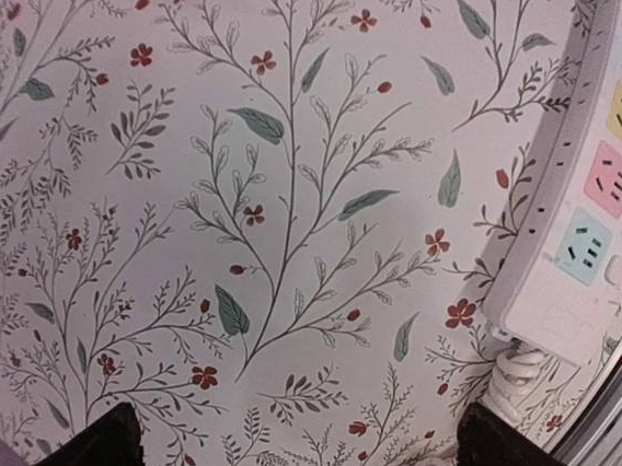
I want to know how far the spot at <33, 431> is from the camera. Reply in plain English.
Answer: The distance between the lens and the spot at <33, 431> is 243 mm.
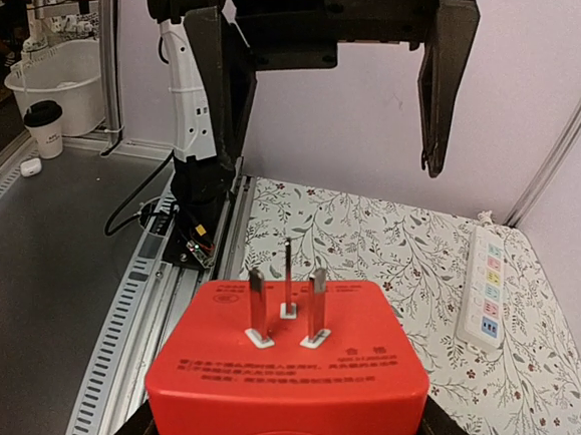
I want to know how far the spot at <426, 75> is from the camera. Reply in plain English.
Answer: The distance between the lens and the spot at <426, 75> is 161 mm.
